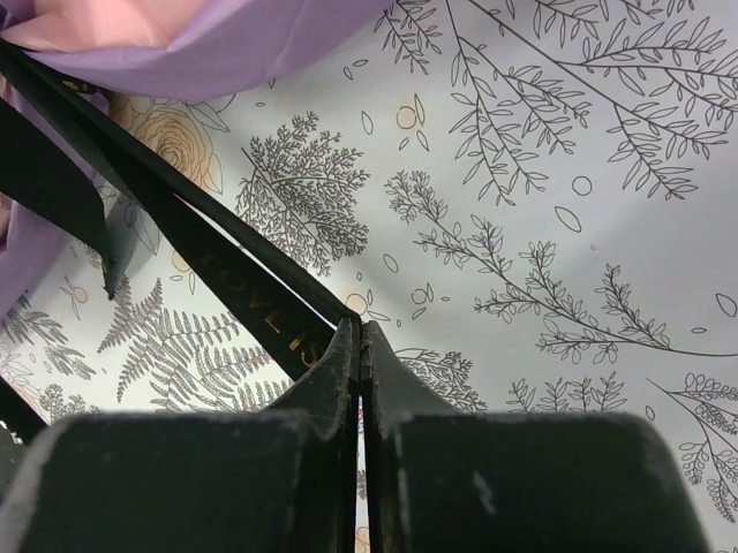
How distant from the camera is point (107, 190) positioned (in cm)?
19.9

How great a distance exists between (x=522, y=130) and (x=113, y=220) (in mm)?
177

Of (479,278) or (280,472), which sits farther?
(479,278)

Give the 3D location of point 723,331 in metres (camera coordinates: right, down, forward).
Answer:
(0.116, 0.017, 0.145)

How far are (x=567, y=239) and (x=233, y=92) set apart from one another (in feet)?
0.41

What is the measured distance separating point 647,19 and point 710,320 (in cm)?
9.5

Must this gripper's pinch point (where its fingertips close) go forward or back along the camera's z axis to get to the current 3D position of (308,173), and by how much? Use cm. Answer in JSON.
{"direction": "forward", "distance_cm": 2.1}

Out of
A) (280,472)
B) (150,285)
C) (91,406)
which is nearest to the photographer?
(280,472)

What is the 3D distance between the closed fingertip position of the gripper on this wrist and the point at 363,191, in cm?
5.2

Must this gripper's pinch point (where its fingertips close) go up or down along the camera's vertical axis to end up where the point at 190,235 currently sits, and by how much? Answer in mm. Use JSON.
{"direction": "up", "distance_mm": 32}

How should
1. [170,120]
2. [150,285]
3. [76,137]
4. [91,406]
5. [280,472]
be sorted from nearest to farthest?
[280,472]
[76,137]
[170,120]
[150,285]
[91,406]

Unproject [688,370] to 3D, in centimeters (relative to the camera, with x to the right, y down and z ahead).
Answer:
(10.9, 3.1, 15.1)

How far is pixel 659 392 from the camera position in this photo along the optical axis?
0.511ft

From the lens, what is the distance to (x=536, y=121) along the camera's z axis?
0.474 feet

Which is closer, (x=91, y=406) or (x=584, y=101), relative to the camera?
(x=584, y=101)

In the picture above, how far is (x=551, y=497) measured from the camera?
3.0cm

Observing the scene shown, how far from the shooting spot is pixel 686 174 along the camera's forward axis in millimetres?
136

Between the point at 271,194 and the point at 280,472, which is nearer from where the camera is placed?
the point at 280,472

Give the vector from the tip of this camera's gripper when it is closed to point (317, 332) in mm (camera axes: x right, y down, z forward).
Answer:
(-13, -1, -10)

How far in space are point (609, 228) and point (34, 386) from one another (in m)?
0.29

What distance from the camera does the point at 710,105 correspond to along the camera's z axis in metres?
0.13

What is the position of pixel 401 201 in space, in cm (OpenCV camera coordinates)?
(1.3, -2.8, 16.4)

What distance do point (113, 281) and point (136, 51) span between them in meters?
0.12

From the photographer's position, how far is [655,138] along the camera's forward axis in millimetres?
136

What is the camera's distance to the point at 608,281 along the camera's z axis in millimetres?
151

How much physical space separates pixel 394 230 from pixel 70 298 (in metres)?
0.17

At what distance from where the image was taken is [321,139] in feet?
0.55
